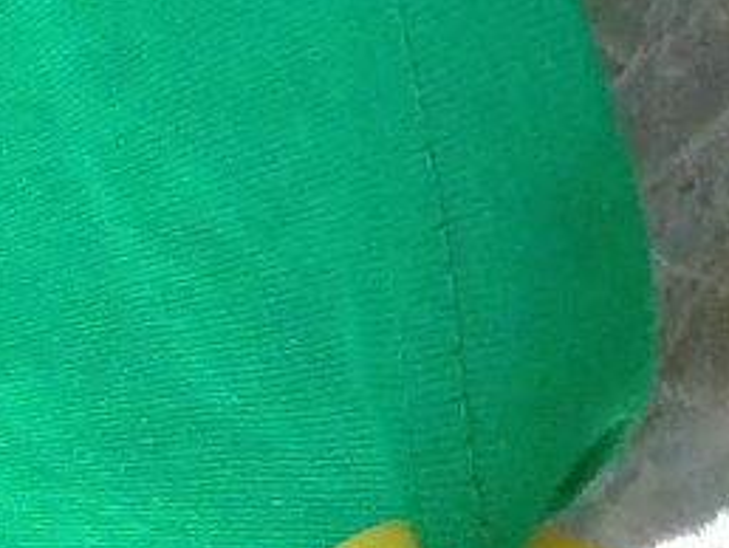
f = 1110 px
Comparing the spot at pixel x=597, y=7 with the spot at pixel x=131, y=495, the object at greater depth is the spot at pixel x=131, y=495.
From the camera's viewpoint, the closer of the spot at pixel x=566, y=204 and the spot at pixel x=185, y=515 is the spot at pixel x=566, y=204.
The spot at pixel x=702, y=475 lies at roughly 112 millimetres from the camera.
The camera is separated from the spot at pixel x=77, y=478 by 150 millimetres.
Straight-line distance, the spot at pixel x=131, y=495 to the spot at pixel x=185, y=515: 8 millimetres.
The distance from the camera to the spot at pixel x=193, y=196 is 124 millimetres.
